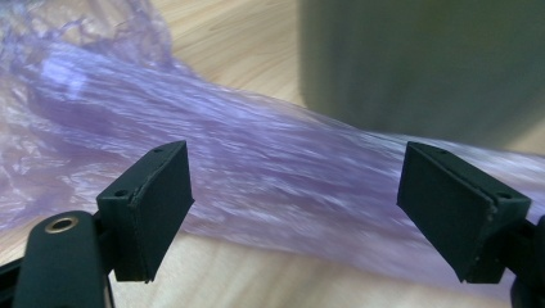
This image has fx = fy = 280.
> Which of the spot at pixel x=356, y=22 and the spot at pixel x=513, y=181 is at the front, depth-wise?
The spot at pixel x=356, y=22
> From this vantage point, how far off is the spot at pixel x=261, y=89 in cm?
About 21.9 centimeters
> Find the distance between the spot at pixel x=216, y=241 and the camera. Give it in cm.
About 14.8 centimeters
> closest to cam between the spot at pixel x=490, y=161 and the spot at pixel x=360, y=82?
The spot at pixel x=360, y=82
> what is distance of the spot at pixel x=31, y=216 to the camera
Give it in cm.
About 14.4 centimeters
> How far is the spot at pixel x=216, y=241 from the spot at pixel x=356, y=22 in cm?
About 12.9 centimeters
